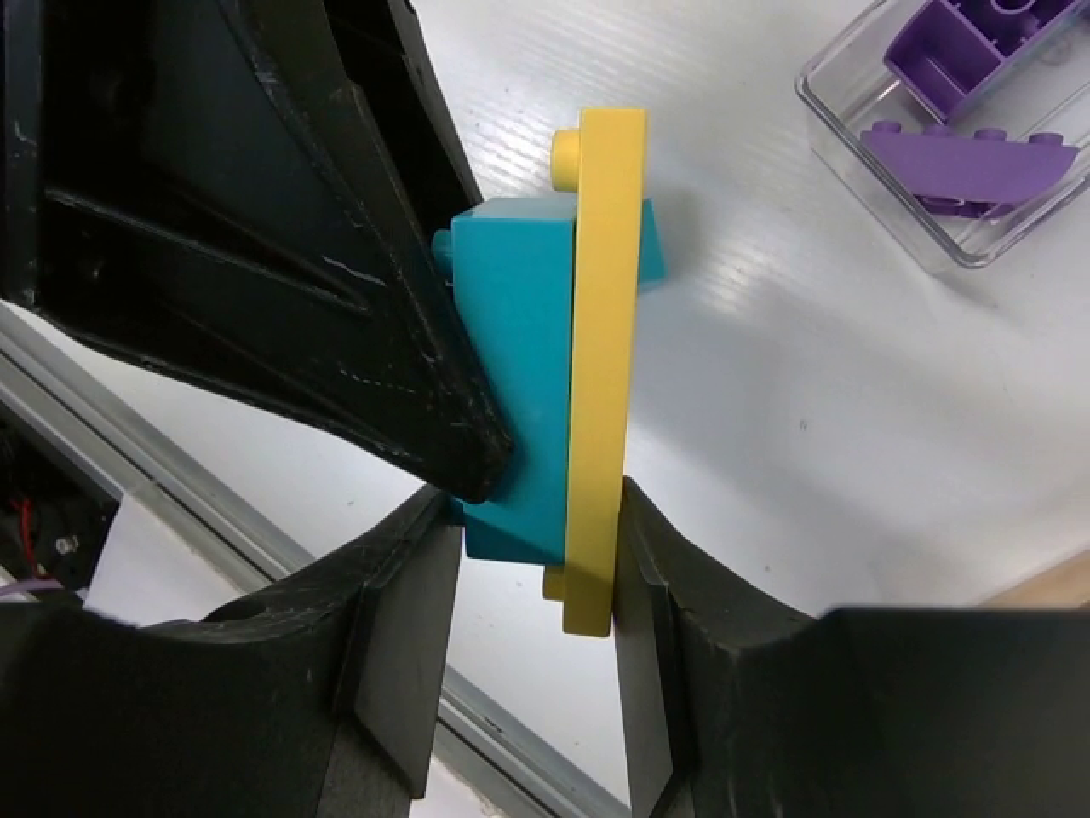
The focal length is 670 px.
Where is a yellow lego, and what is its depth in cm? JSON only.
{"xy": [600, 161], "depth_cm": 10.4}
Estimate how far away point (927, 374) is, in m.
0.25
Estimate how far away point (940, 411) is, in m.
0.25
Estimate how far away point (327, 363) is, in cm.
10.7
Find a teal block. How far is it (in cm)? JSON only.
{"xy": [513, 246], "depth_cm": 11.1}
